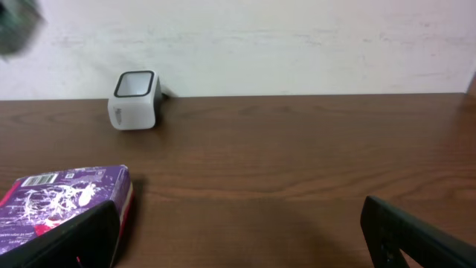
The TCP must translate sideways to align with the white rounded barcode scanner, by 19.1 centimetres to the left.
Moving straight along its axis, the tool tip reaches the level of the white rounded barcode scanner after 36.1 centimetres.
